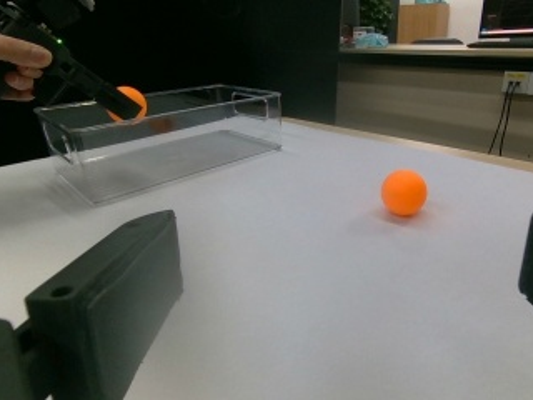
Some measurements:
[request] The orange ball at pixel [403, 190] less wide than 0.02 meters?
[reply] Nope.
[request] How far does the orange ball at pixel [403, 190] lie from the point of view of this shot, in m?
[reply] That's 0.305 meters.
